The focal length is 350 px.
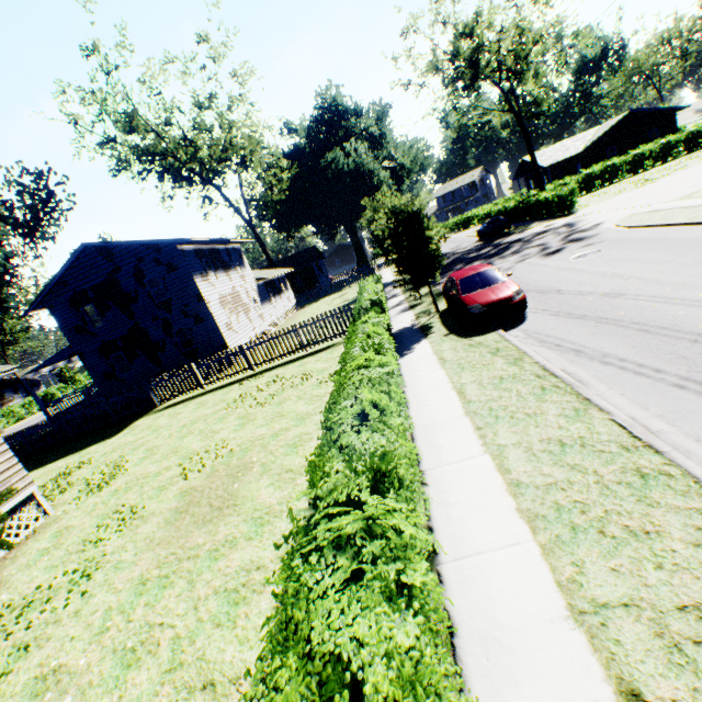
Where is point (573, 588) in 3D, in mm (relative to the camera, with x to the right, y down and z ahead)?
(2189, 2340, 3459)

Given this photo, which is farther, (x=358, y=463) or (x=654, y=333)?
(x=654, y=333)

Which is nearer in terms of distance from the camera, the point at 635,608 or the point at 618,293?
the point at 635,608

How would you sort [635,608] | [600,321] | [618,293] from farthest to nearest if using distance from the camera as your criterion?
[618,293]
[600,321]
[635,608]

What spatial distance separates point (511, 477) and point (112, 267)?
25.1 meters

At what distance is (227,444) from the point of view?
1070cm

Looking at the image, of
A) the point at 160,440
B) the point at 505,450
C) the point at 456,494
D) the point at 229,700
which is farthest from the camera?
the point at 160,440

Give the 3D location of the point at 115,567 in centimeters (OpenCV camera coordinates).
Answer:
(-467, 430, 696)

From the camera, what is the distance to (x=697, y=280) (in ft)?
29.1

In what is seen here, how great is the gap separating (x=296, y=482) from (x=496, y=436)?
406cm

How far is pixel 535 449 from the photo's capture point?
5414 mm

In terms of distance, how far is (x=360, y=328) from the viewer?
999 centimetres

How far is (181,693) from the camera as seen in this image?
4094 mm

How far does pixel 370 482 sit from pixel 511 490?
2384 millimetres

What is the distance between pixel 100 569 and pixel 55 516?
17.6 feet

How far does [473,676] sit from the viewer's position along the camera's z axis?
3125 millimetres

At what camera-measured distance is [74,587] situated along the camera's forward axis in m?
6.88

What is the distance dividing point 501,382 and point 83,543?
34.4ft

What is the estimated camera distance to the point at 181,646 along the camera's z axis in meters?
4.69

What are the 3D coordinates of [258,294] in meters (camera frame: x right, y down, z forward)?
(-8.23, -5.01, 31.16)

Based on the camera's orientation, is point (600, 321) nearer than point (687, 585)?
No

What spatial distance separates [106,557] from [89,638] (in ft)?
7.40

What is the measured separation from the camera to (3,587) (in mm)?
7922
